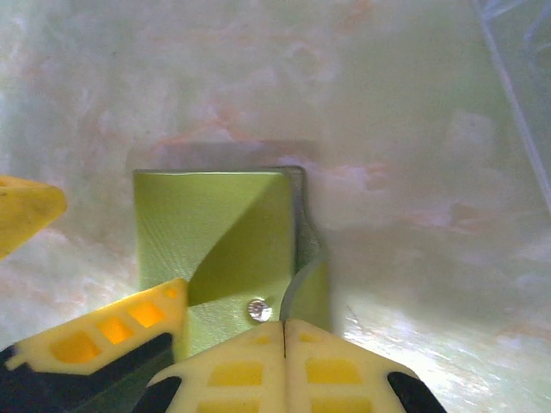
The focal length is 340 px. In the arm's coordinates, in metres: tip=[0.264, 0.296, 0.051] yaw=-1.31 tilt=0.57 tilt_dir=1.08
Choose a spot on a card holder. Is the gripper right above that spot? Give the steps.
Card holder: pixel (215, 232)
Going straight down, the gripper lands at: (320, 302)
Gap right in the image ~ -0.038 m
Gap up in the image ~ 0.025 m
Image right, in the arm's axes = (cos(yaw), sin(yaw)) = (cos(-1.31), sin(-1.31)) = (0.258, -0.966)
Image up, in the arm's axes = (-sin(yaw), cos(yaw)) = (0.966, 0.258)
Move = gap right * image right + gap up * image up = -0.038 * (0.258, -0.966) + 0.025 * (0.966, 0.258) = (0.014, 0.043) m
Goal = tip + move = (0.264, 0.296) + (0.014, 0.043) = (0.278, 0.339) m
Distance to move = sqrt(0.014**2 + 0.043**2) = 0.045 m
Lined up (within 0.02 m)? 0.045 >= 0.02, so no
